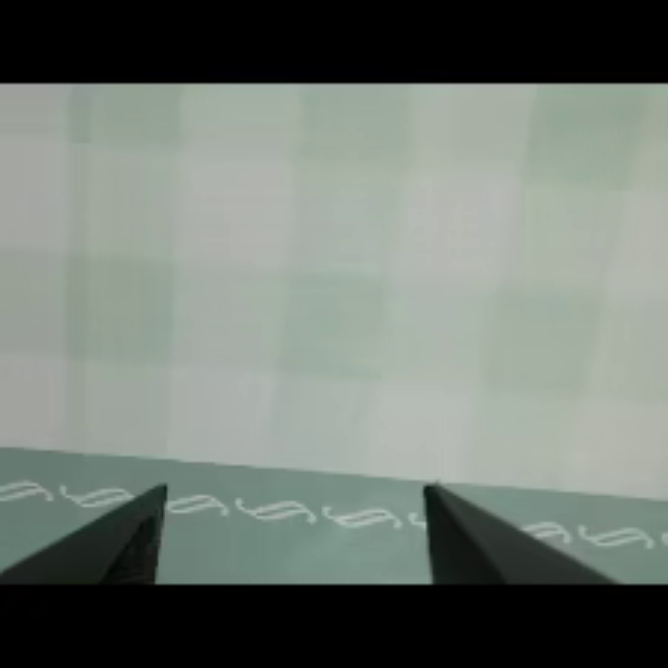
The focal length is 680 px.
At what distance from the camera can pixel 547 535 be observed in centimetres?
30.5

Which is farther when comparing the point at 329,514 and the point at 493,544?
the point at 329,514

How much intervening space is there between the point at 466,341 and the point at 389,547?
0.324 feet

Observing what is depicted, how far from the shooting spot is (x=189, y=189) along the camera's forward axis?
25.9 centimetres

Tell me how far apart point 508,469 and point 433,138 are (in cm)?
14.2

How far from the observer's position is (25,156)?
0.254 m

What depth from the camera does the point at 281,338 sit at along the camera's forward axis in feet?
0.913

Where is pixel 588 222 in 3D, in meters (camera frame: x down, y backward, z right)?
(-0.058, -0.266, 0.116)

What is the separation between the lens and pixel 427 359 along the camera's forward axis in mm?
282

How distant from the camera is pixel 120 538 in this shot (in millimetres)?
155

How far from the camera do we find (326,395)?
11.24 inches

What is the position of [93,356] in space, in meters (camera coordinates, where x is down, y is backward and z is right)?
(-0.006, -0.278, -0.080)

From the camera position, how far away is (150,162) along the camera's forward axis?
0.256 meters

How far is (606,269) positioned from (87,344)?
0.687 feet

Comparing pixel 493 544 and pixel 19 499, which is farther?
pixel 19 499

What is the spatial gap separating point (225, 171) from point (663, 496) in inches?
9.18

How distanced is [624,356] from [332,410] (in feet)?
0.402

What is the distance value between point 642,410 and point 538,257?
0.270 feet

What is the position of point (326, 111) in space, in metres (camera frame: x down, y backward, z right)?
(-0.096, -0.252, 0.013)

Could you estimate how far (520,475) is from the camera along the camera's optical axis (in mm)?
297
